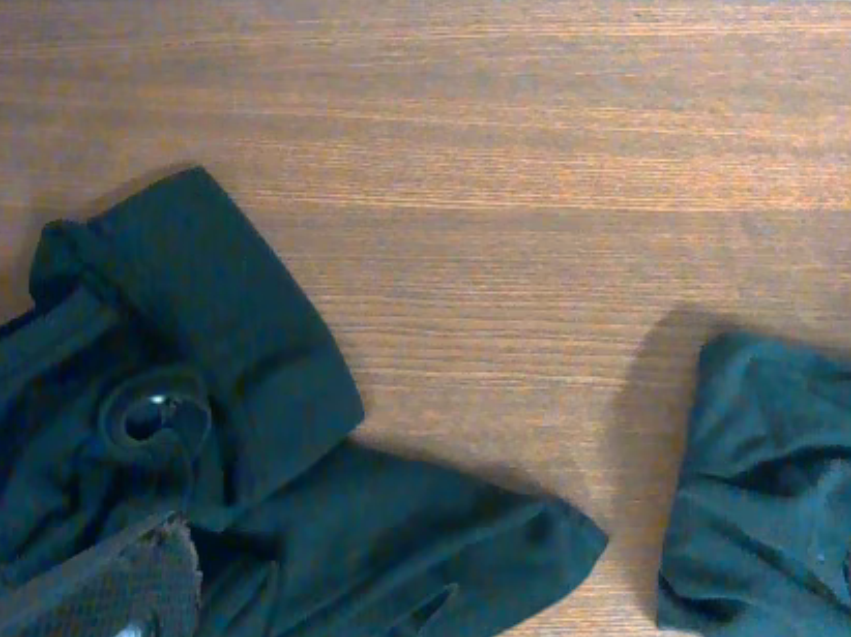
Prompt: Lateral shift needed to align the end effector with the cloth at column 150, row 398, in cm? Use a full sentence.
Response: Relative to the jaws, the side-to-side position of the cloth at column 150, row 398 is 16.7 centimeters to the left.

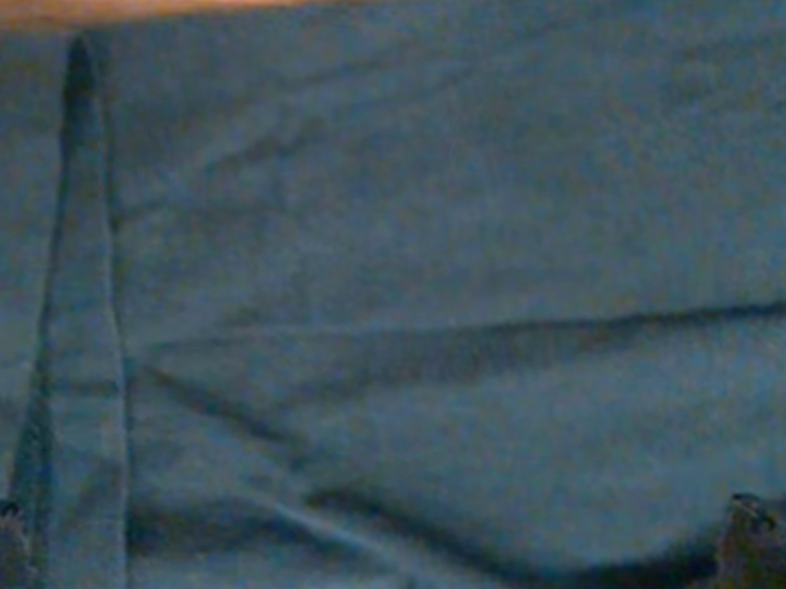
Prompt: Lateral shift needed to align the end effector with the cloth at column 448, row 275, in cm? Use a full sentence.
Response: Relative to the jaws, the side-to-side position of the cloth at column 448, row 275 is 2.2 centimeters to the right.

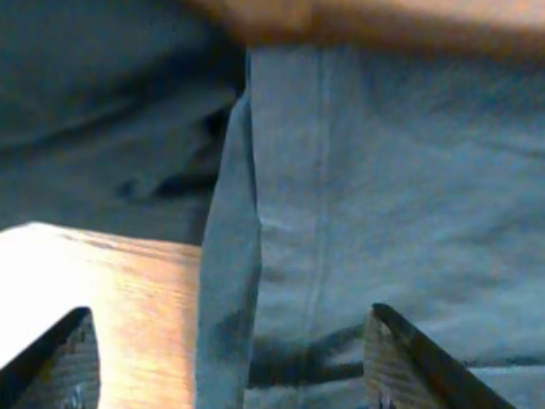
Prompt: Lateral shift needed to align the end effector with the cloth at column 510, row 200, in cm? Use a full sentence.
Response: Relative to the jaws, the side-to-side position of the cloth at column 510, row 200 is 9.9 centimeters to the right.

